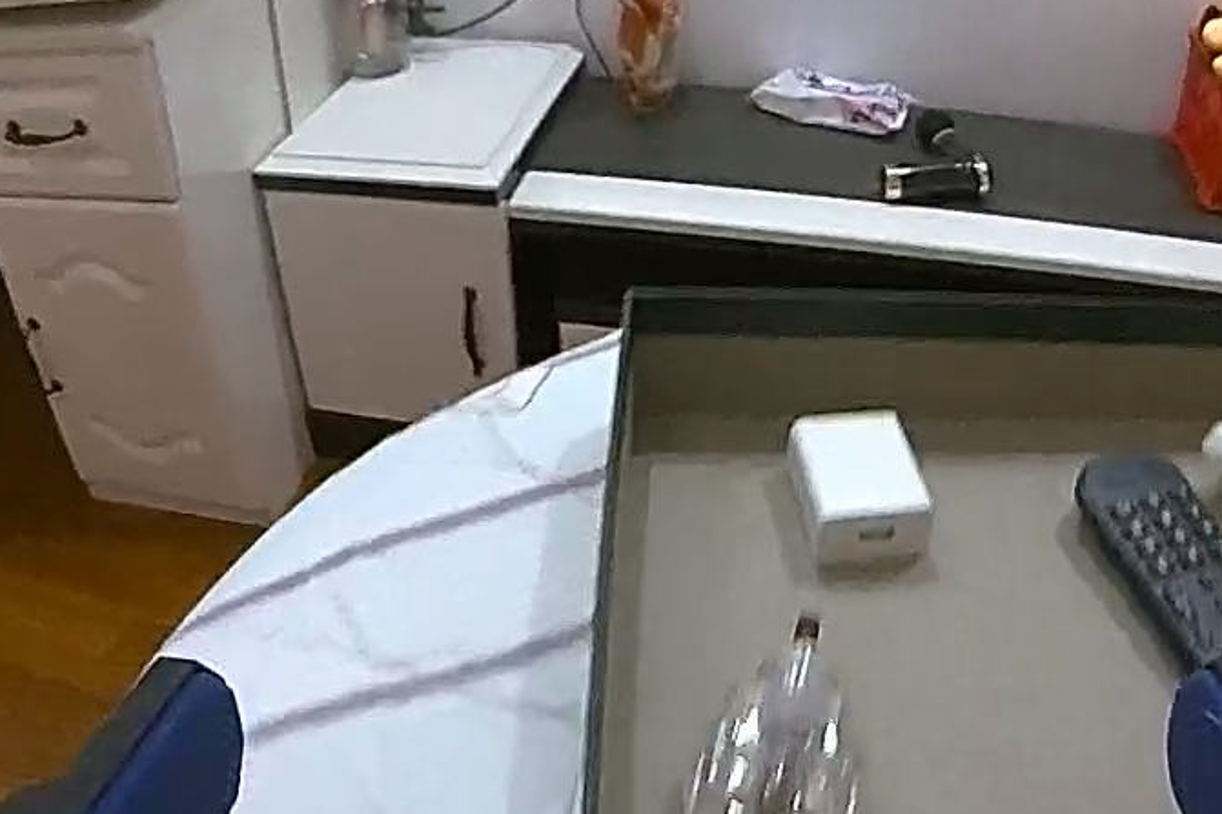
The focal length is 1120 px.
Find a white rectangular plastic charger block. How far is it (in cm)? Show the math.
Position in the image: (867, 512)
Endpoints: (843, 414), (880, 563)
Apparent span = sqrt((880 - 843)^2 + (563 - 414)^2) = 154 px
Physical span: about 5.4 cm
Depth = focal length * physical span / apparent span = 1120 * 5.4 / 154 = 39.3 cm
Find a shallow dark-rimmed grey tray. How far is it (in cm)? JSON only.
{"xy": [1009, 692], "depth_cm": 32.4}
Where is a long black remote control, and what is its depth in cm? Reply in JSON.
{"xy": [1160, 538], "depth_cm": 35.3}
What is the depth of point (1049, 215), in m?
1.212
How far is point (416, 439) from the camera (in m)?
0.415
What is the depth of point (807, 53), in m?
1.439
